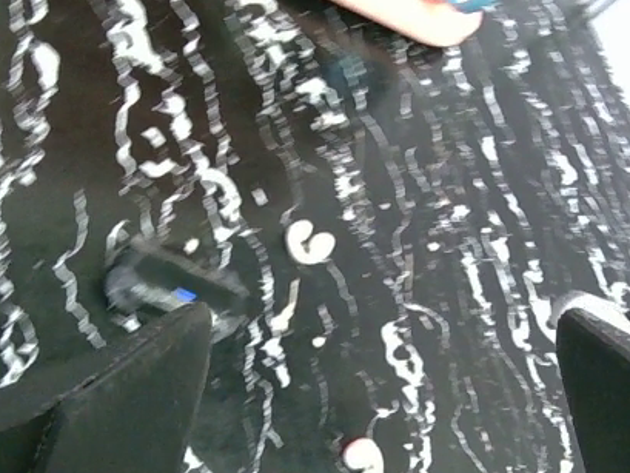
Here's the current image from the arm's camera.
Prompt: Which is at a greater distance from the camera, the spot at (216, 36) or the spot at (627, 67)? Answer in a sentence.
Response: The spot at (627, 67) is the more distant one.

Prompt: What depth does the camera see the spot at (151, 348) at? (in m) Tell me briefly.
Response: 0.116 meters or so.

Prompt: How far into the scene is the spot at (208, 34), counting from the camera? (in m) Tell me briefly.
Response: About 0.411 meters.

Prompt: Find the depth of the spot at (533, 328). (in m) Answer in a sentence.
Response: I'd estimate 0.469 meters.

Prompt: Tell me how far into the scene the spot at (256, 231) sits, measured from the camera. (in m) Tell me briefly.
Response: Approximately 0.363 meters.

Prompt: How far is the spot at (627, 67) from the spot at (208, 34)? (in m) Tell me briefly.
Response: Close to 0.733 meters.

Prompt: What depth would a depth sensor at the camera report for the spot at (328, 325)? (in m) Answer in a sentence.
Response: The spot at (328, 325) sits about 0.362 meters away.

